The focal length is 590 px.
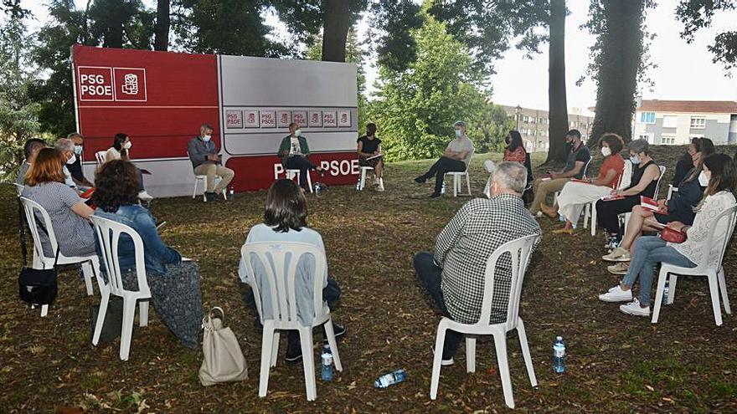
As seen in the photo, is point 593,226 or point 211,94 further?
point 211,94

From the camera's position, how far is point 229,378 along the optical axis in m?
3.34

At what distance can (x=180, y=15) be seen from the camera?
71.2 feet

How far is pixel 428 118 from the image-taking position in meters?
42.8

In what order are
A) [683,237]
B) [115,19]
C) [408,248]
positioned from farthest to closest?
[115,19]
[408,248]
[683,237]

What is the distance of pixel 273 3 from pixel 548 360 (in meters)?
18.1

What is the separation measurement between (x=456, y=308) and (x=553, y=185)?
5576mm

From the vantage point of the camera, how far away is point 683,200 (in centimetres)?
499

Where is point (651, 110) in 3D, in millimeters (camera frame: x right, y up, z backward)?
(31571, 10726, -65375)

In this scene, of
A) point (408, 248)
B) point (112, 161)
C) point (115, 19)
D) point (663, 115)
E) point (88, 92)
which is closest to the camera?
point (112, 161)

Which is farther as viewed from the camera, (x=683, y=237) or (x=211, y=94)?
(x=211, y=94)

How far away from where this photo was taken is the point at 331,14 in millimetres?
14570

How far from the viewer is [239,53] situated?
1942 cm

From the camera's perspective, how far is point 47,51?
1948 centimetres

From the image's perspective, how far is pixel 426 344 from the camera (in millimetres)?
4059

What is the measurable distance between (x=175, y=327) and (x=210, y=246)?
315 centimetres

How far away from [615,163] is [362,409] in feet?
17.7

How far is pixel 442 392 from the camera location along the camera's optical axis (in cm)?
334

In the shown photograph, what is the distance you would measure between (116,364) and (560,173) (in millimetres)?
6583

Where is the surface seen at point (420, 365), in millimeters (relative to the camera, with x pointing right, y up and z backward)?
(331, -1002, -3717)

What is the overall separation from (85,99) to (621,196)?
8283 mm

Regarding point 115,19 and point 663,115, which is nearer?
point 115,19

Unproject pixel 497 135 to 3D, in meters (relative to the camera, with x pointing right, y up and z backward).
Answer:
(11.45, 6.34, -52.28)
